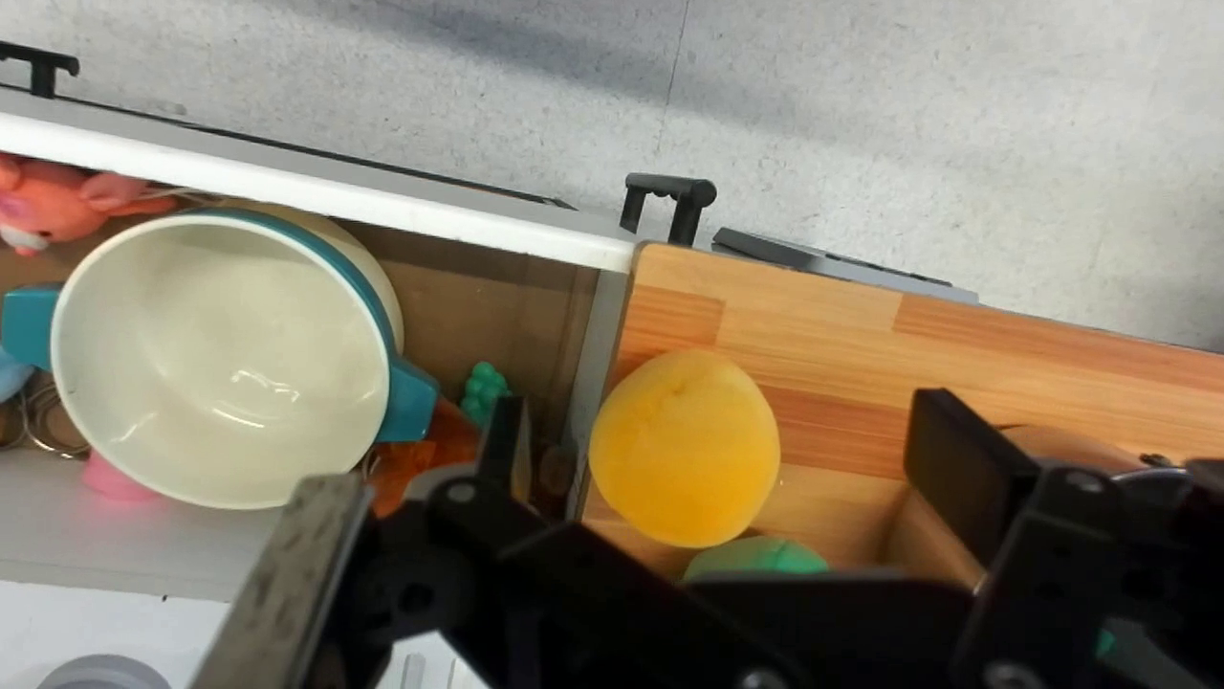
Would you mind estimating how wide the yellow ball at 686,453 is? ~6.0 cm.
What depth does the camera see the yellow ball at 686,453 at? ~21.6 cm.
